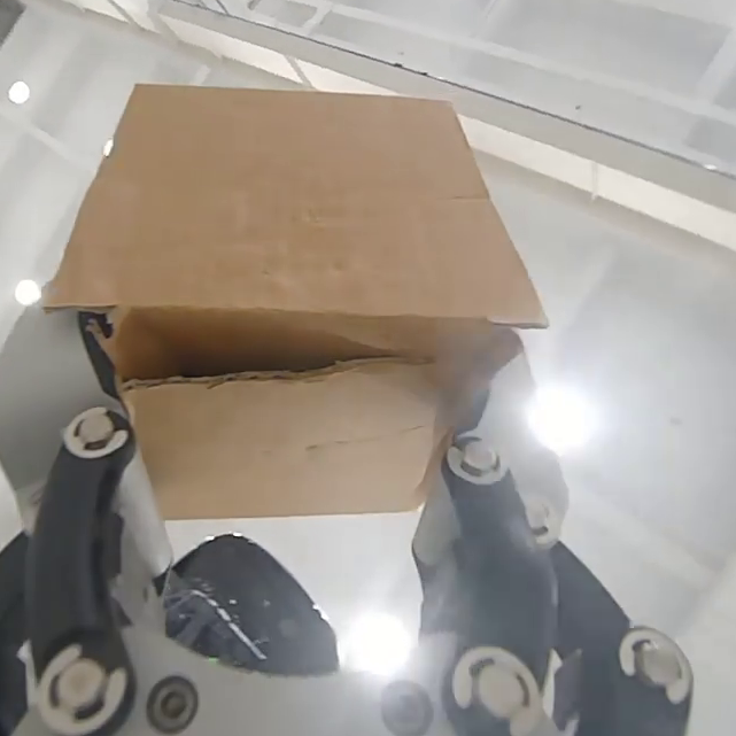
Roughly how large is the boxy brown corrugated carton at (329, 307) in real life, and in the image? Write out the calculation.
Physical size ≈ 8.6 cm
Edge pixels: (45, 297), (543, 316)
Size in the image = √((543 - 45)² + (316 - 297)²) = 498 px
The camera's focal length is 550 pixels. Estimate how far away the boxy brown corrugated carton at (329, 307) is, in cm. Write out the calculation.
Depth = focal length × physical size / size in the image = 550 × 8.6 / 498 = 9.5 cm
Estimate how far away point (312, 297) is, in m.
0.094
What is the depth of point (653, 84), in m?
4.448
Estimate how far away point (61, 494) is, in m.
0.077
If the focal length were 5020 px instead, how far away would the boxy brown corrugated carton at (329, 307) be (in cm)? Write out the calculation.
Depth = focal length × physical size / size in the image = 5020 × 8.6 / 498 = 86.7 cm
